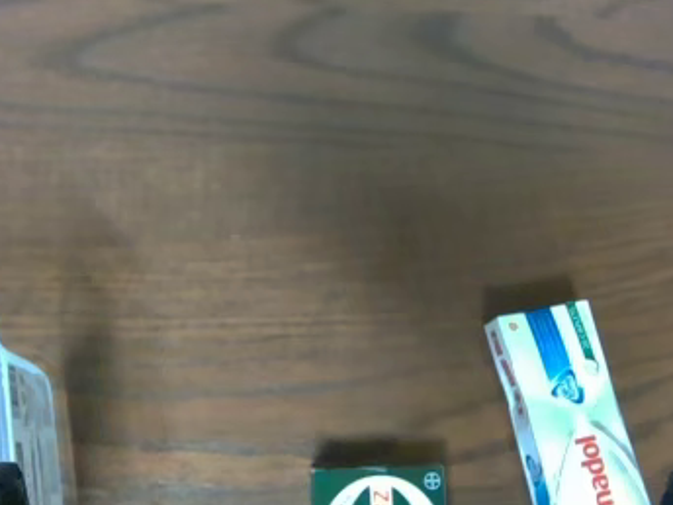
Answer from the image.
estimated depth of the spot at x=368, y=190: 14.3 inches
the spot at x=304, y=108 depth estimate: 14.8 inches
estimated depth of the spot at x=124, y=6: 15.3 inches
viewer distance to the spot at x=259, y=100: 14.8 inches
depth excess of the spot at x=556, y=69 over the spot at x=92, y=372: 3.3 inches
